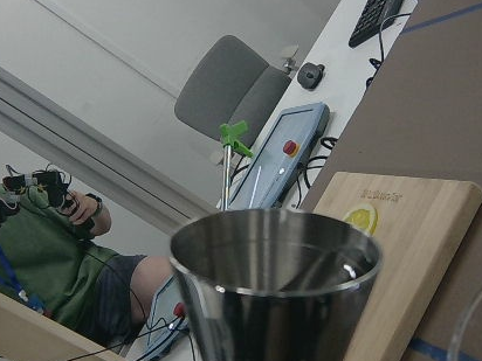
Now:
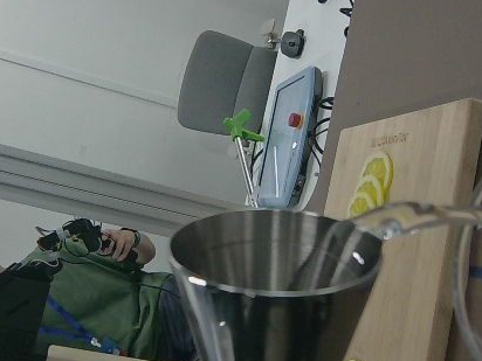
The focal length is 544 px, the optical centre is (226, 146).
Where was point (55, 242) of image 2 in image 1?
[20, 185]
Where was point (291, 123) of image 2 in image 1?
[286, 149]
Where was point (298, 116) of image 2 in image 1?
[295, 145]
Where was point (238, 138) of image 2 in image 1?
[228, 146]
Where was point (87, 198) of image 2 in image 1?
[74, 153]
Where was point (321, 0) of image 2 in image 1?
[351, 44]
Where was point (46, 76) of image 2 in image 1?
[62, 24]
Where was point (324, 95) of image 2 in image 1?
[326, 133]
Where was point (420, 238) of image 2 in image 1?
[382, 298]
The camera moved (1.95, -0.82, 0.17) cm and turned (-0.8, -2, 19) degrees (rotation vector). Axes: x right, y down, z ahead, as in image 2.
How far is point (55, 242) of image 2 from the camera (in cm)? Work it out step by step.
Same point in image 1: (20, 185)
Lens distortion: small
With the camera's turn undone = (20, 185) rotated by (0.8, 2, -19) degrees = (64, 238)
Shift in x = 64 − 55 = 9 px, too small to triangulate
Depth ≈ 126.4 cm
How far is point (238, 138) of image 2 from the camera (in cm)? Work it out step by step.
Same point in image 1: (228, 146)
Lens distortion: small
With the camera's turn undone = (228, 146) rotated by (0.8, 2, -19) degrees = (245, 135)
Shift in x = 245 − 238 = 7 px, too small to triangulate
Depth ≈ 132.6 cm
